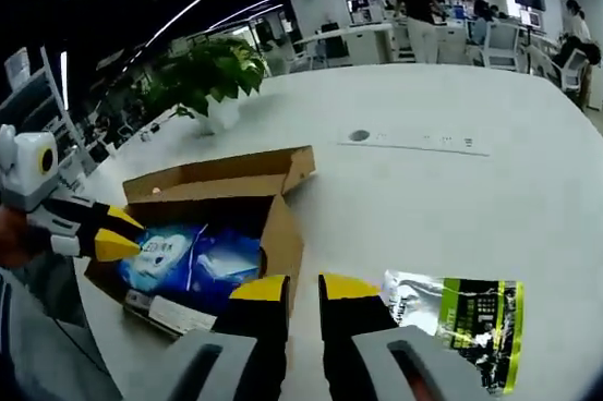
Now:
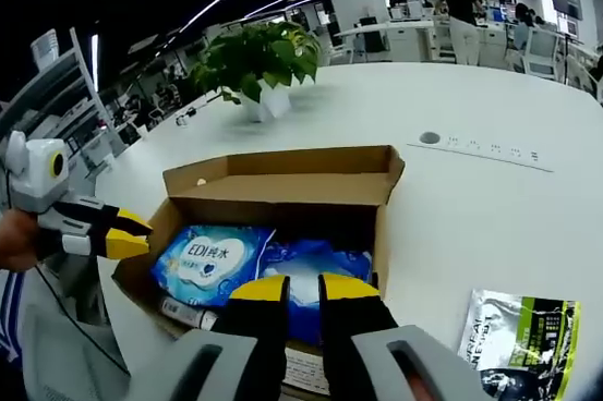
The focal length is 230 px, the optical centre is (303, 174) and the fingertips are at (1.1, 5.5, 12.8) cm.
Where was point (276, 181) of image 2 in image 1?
[215, 185]
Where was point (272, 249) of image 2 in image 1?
[205, 240]
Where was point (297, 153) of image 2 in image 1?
[234, 159]
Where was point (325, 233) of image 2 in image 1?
[245, 224]
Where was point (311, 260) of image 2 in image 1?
[232, 246]
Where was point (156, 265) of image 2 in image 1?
[121, 262]
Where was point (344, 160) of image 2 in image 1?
[272, 162]
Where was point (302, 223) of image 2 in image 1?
[227, 217]
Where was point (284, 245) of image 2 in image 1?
[214, 236]
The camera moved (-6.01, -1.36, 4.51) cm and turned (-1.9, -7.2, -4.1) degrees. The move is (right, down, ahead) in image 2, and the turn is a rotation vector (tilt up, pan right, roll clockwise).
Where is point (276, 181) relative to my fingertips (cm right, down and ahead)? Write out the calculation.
Same point in image 1: (215, 185)
Lens distortion: too large to triangulate
Estimated depth ≈ 32.8 cm
Right of the camera = (x - centre x) × depth / focal length = (276 - 303) × 32.8 / 230 = -3.9 cm
Down from the camera = (y - centre y) × depth / focal length = (181 - 174) × 32.8 / 230 = 1.0 cm
From the fingertips = (right, down, depth) - fingertips = (-3.9, 1.0, 32.8) - (1.1, 5.5, 12.8) = (-5.0, -4.5, 20.0) cm
Between the fingers? no
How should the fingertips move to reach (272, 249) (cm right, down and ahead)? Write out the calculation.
Same point in image 1: (205, 240)
Lens distortion: too large to triangulate
Estimated depth ≈ 22.0 cm
Right of the camera ≈ -3.1 cm
Down from the camera ≈ 7.5 cm
From the fingertips = (right, down, depth) - fingertips = (-3.1, 7.5, 22.0) - (1.1, 5.5, 12.8) = (-4.2, 2.0, 9.2) cm
Between the fingers? no
